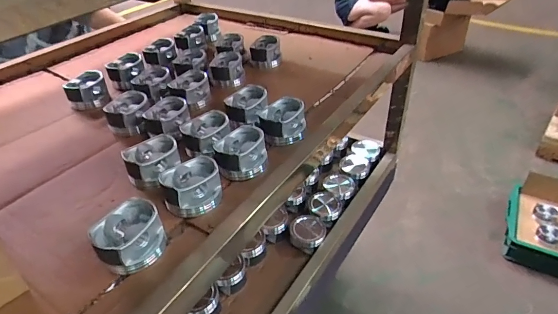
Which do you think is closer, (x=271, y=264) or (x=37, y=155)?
(x=37, y=155)

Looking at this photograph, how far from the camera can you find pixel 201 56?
785 mm

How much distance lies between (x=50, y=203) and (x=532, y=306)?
4.587 feet

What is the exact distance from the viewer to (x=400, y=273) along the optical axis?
1.339 m

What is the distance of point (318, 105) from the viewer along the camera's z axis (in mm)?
692

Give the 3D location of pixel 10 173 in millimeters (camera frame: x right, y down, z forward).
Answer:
(-410, 26, 571)

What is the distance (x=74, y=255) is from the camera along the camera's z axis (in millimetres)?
448

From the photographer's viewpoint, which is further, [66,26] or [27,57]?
[66,26]

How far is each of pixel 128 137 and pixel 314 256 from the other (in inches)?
17.09

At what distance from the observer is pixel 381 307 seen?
1237mm

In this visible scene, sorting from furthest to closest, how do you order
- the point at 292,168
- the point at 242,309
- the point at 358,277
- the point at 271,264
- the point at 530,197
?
the point at 530,197, the point at 358,277, the point at 271,264, the point at 242,309, the point at 292,168

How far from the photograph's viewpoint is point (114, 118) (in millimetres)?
635

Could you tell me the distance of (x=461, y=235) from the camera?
141.5 centimetres

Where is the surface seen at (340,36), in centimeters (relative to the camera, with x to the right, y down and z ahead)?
(14.9, -29.2, 91.0)

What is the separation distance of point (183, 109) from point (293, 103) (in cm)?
18.6

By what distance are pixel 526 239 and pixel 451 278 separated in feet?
0.943

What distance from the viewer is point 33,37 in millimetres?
1103

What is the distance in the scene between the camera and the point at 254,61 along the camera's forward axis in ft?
2.760

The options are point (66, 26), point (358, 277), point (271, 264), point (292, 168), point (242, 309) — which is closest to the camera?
point (292, 168)

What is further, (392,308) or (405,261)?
(405,261)

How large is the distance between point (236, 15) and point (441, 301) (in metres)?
1.136

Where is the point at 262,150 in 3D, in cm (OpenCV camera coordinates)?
(-2.4, -0.9, 56.2)

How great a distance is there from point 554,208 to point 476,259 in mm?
324
